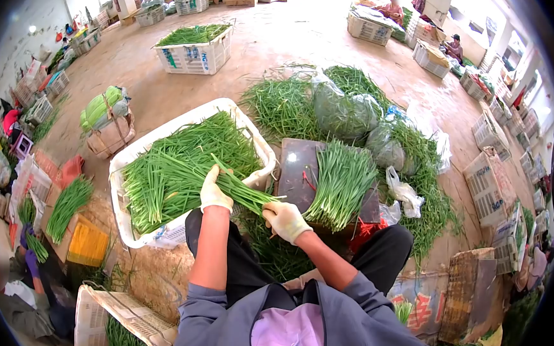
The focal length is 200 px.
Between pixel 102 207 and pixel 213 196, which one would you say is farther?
pixel 102 207

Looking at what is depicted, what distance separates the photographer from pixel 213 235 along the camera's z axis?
0.42 meters

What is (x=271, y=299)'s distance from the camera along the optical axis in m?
0.40

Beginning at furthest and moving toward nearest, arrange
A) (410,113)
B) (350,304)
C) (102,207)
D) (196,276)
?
1. (410,113)
2. (102,207)
3. (196,276)
4. (350,304)

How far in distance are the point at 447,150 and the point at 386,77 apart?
3.496ft

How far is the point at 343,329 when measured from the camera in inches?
9.11

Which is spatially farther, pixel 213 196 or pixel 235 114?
pixel 235 114

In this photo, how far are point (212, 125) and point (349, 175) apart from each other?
25.27 inches

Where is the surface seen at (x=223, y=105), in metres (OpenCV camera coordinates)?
(-0.255, -0.326, 0.876)

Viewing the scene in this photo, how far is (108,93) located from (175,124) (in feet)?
2.48

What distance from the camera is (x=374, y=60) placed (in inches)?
74.63

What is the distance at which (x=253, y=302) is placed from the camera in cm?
29.9

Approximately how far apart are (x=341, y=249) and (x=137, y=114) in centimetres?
178.9

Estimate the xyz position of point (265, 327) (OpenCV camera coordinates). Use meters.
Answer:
(-0.020, 0.327, 0.318)

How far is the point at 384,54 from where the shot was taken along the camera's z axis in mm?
2046

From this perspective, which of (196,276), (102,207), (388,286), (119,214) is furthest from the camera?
(102,207)

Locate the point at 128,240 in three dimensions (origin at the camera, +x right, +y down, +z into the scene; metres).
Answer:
(-0.540, 0.244, 0.531)

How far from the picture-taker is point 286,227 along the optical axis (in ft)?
1.42

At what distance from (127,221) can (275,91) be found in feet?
4.03

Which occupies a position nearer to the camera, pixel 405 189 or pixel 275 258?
pixel 275 258

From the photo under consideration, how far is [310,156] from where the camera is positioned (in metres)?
0.85

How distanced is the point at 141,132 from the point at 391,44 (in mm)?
3631

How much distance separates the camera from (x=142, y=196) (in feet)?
2.12
